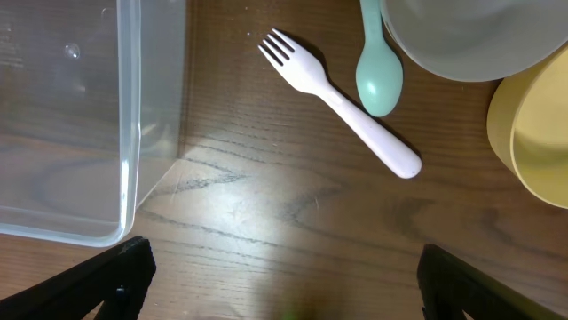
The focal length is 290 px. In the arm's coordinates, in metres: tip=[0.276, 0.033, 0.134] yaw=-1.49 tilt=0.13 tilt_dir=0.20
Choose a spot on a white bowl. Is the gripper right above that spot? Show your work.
White bowl: at (474, 40)
Spot straight below the gripper: (285, 148)
Offset right in the picture ~ 0.133 m
Offset up in the picture ~ 0.083 m
Picture right, in the arm's axes = (cos(yaw), sin(yaw)) = (cos(-1.49), sin(-1.49)) = (0.081, -0.997)
Picture up, in the arm's axes = (-sin(yaw), cos(yaw)) = (0.997, 0.081)
Move = offset right * picture right + offset up * picture up = 0.133 * (0.081, -0.997) + 0.083 * (0.997, 0.081) = (0.094, -0.126) m
Goal = tip + move = (0.276, 0.033) + (0.094, -0.126) = (0.370, -0.093) m
Length of the move = sqrt(0.094**2 + (-0.126)**2) = 0.157 m
Lined up (within 0.02 m)? 0.157 >= 0.02, so no
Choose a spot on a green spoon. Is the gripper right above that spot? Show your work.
Green spoon: at (379, 68)
Spot straight below the gripper: (285, 148)
Offset right in the picture ~ 0.067 m
Offset up in the picture ~ 0.064 m
Picture right, in the arm's axes = (cos(yaw), sin(yaw)) = (cos(-1.49), sin(-1.49)) = (0.081, -0.997)
Picture up, in the arm's axes = (-sin(yaw), cos(yaw)) = (0.997, 0.081)
Move = offset right * picture right + offset up * picture up = 0.067 * (0.081, -0.997) + 0.064 * (0.997, 0.081) = (0.069, -0.062) m
Goal = tip + move = (0.276, 0.033) + (0.069, -0.062) = (0.345, -0.029) m
Length of the move = sqrt(0.069**2 + (-0.062)**2) = 0.093 m
Lined up (within 0.02 m)? 0.093 >= 0.02, so no
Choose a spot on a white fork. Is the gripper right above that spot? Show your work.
White fork: at (300, 69)
Spot straight below the gripper: (285, 148)
Offset right in the picture ~ 0.011 m
Offset up in the picture ~ 0.061 m
Picture right, in the arm's axes = (cos(yaw), sin(yaw)) = (cos(-1.49), sin(-1.49)) = (0.081, -0.997)
Picture up, in the arm's axes = (-sin(yaw), cos(yaw)) = (0.997, 0.081)
Move = offset right * picture right + offset up * picture up = 0.011 * (0.081, -0.997) + 0.061 * (0.997, 0.081) = (0.062, -0.006) m
Goal = tip + move = (0.276, 0.033) + (0.062, -0.006) = (0.338, 0.027) m
Length of the move = sqrt(0.062**2 + (-0.006)**2) = 0.062 m
Lined up (within 0.02 m)? 0.062 >= 0.02, so no
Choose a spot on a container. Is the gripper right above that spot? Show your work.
Container: at (91, 52)
Spot straight below the gripper: (285, 148)
Offset right in the picture ~ -0.148 m
Offset up in the picture ~ 0.074 m
Picture right, in the arm's axes = (cos(yaw), sin(yaw)) = (cos(-1.49), sin(-1.49)) = (0.081, -0.997)
Picture up, in the arm's axes = (-sin(yaw), cos(yaw)) = (0.997, 0.081)
Move = offset right * picture right + offset up * picture up = -0.148 * (0.081, -0.997) + 0.074 * (0.997, 0.081) = (0.062, 0.154) m
Goal = tip + move = (0.276, 0.033) + (0.062, 0.154) = (0.338, 0.187) m
Length of the move = sqrt(0.062**2 + 0.154**2) = 0.166 m
Lined up (within 0.02 m)? 0.166 >= 0.02, so no
